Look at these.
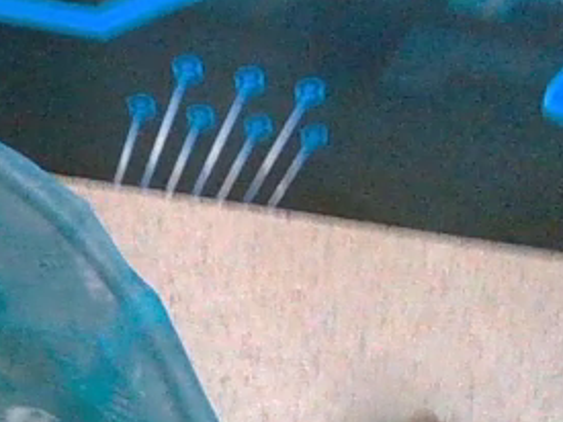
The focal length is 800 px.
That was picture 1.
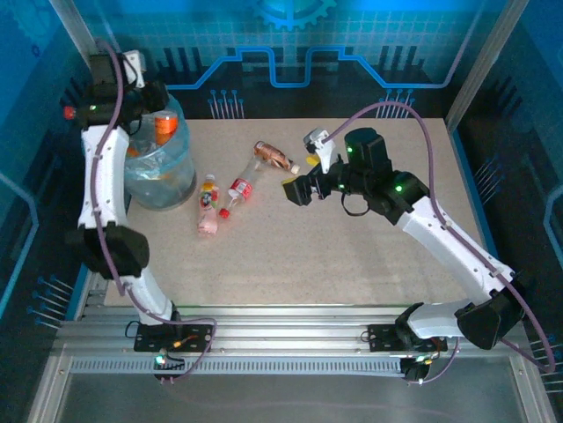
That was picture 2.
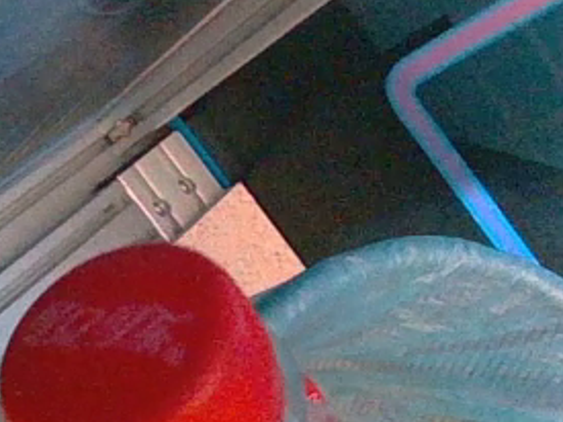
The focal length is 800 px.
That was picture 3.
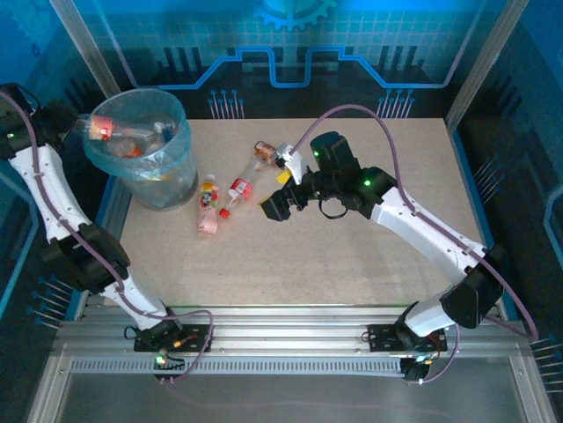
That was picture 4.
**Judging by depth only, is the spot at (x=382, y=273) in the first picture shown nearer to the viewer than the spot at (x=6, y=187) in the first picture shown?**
no

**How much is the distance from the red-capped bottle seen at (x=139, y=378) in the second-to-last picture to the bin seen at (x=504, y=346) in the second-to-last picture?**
Straight-line distance, the red-capped bottle seen at (x=139, y=378) in the second-to-last picture to the bin seen at (x=504, y=346) in the second-to-last picture: 8.4 inches.

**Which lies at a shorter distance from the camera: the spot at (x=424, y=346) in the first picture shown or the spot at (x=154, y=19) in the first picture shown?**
Checking the spot at (x=424, y=346) in the first picture shown against the spot at (x=154, y=19) in the first picture shown, the one with less depth is the spot at (x=154, y=19) in the first picture shown.

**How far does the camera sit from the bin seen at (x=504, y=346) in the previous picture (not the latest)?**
The estimated depth of the bin seen at (x=504, y=346) in the previous picture (not the latest) from the camera is 10.8 inches.

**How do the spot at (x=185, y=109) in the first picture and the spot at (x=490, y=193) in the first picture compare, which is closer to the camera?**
Depth-wise, of the spot at (x=185, y=109) in the first picture and the spot at (x=490, y=193) in the first picture, the nearer is the spot at (x=185, y=109) in the first picture.

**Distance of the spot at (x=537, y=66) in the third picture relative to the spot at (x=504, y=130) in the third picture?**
The direct distance between the spot at (x=504, y=130) in the third picture and the spot at (x=537, y=66) in the third picture works out to 1.6 inches.

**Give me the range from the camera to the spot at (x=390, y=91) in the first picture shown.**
The depth of the spot at (x=390, y=91) in the first picture shown is 18.9 inches.

